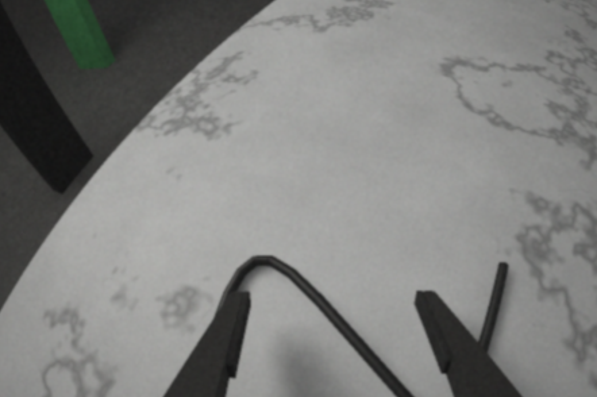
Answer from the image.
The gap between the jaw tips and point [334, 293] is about 2.2 centimetres.
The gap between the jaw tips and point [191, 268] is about 7.8 centimetres.
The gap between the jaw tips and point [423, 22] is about 29.6 centimetres.
